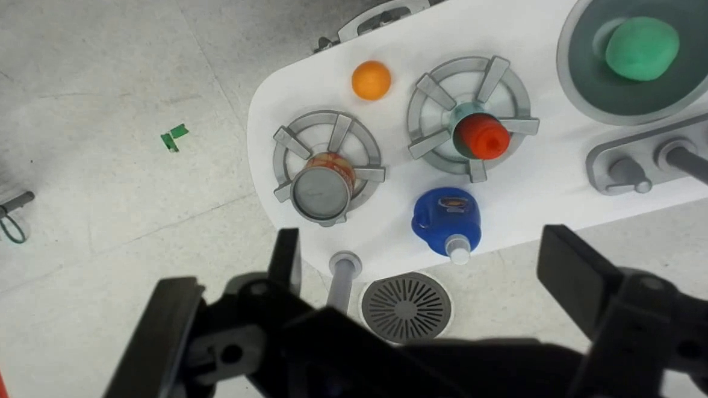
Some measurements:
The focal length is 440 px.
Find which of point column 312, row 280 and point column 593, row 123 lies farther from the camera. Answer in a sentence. Between point column 312, row 280 and point column 593, row 123, the one lying at greater depth is point column 312, row 280.
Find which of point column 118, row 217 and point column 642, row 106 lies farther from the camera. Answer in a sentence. Between point column 118, row 217 and point column 642, row 106, the one lying at greater depth is point column 118, row 217.
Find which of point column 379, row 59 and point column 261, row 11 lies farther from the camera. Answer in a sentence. Between point column 379, row 59 and point column 261, row 11, the one lying at greater depth is point column 261, row 11.
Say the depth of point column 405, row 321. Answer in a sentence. Relative to the camera, point column 405, row 321 sits at a depth of 45.4 inches.
